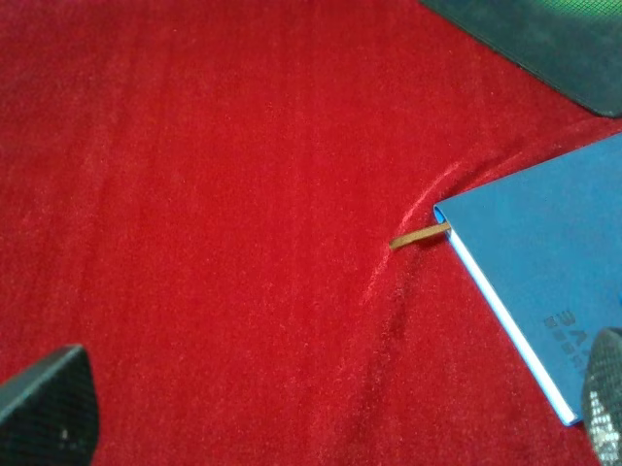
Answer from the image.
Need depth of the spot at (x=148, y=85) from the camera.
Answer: 0.476 m
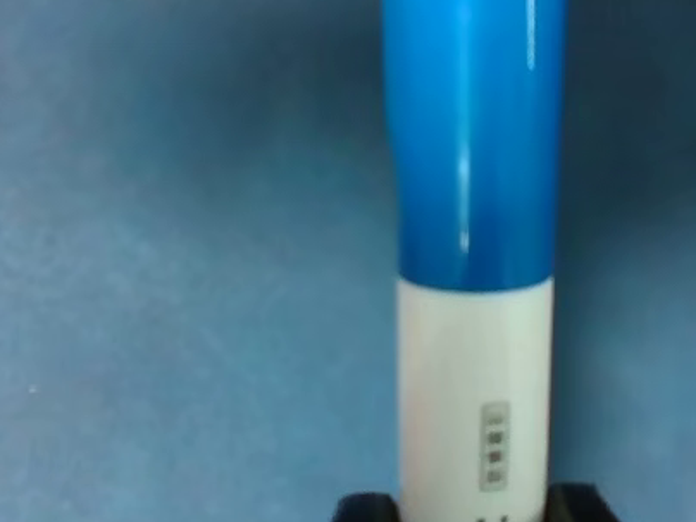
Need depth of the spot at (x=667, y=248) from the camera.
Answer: 0.160 m
